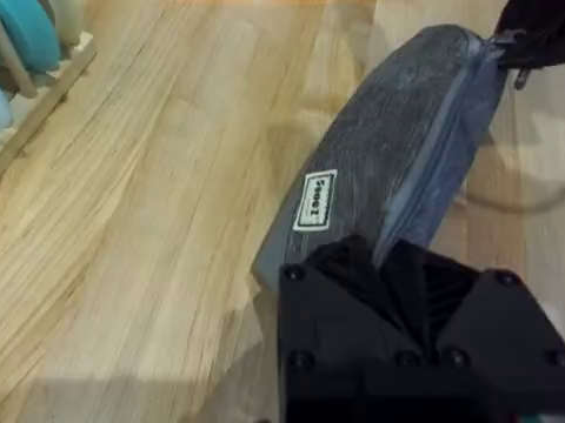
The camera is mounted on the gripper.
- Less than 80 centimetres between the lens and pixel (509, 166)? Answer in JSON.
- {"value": true}
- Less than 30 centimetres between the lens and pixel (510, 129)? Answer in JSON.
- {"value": false}
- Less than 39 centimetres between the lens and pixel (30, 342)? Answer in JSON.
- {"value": true}
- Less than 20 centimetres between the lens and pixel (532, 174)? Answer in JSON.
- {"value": false}
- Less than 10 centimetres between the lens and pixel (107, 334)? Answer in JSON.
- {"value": false}
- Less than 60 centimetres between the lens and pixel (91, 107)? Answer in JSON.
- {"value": true}
